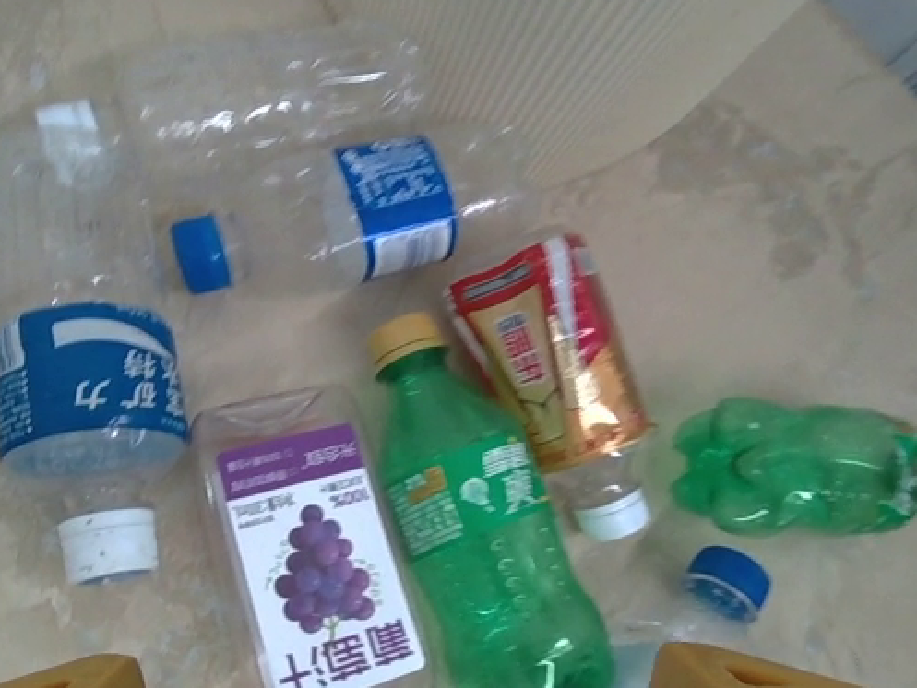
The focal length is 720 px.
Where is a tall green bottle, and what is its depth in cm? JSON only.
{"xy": [489, 554], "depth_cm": 25.6}
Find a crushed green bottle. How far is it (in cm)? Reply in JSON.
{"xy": [809, 467], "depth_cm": 30.3}
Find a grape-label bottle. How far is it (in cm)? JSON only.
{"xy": [316, 609], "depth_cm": 25.0}
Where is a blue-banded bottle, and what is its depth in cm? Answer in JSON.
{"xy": [82, 375], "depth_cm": 23.1}
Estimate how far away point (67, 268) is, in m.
0.252
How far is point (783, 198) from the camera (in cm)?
43.2
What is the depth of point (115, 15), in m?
0.349
